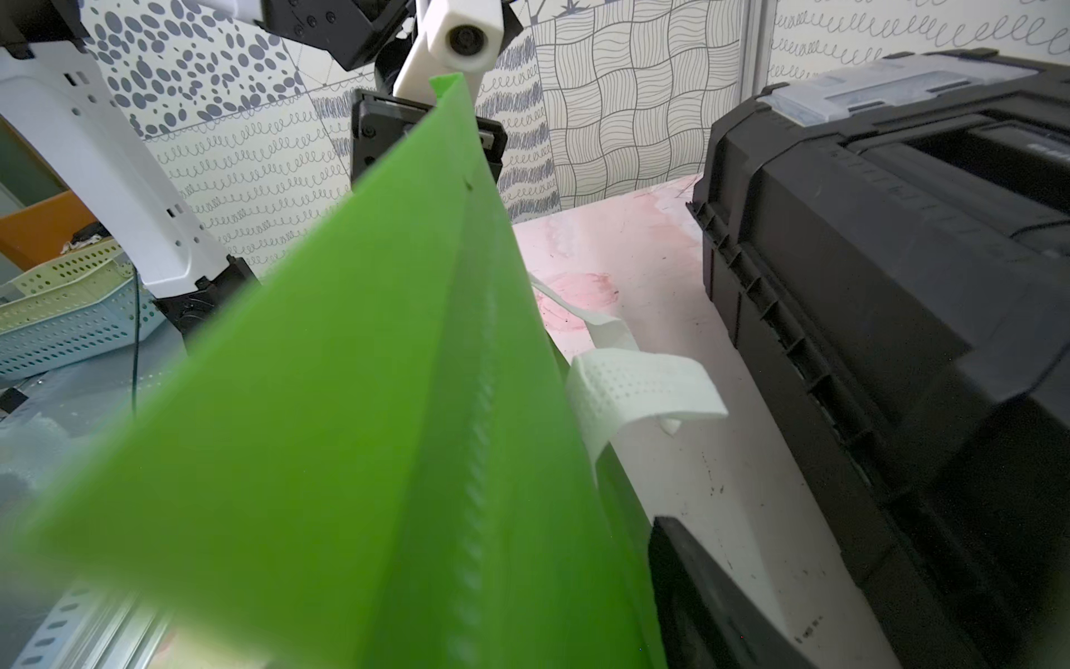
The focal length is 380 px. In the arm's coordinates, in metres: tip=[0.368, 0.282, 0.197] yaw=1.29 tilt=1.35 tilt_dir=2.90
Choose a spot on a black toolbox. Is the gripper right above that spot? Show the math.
Black toolbox: at (886, 224)
Where the gripper would land: below the image
Error right in the image ≈ 0.160 m
Error up in the image ≈ 0.116 m
Image right, in the arm's axes = (cos(yaw), sin(yaw)) = (cos(1.29), sin(1.29)) = (0.277, 0.961)
Image up, in the arm's axes = (-sin(yaw), cos(yaw)) = (-0.961, 0.277)
Move = error right × image right + error up × image up = 0.160 × (0.277, 0.961) + 0.116 × (-0.961, 0.277) = (-0.067, 0.186) m
Target = tip + move = (0.368, 0.282) + (-0.067, 0.186) = (0.301, 0.468) m
Distance to move = √((-0.067)² + 0.186²) = 0.198 m
Lined up (within 0.02 m)? 0.198 ≥ 0.02, so no
